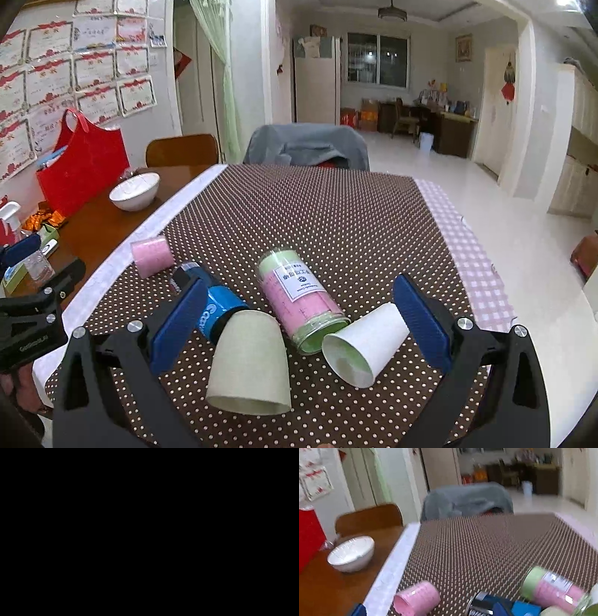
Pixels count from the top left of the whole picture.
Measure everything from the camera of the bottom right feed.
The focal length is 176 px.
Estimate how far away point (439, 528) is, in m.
0.665
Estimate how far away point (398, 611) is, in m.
0.343
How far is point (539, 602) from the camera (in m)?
0.257
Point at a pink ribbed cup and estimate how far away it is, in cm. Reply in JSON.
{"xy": [416, 604], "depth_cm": 29.5}
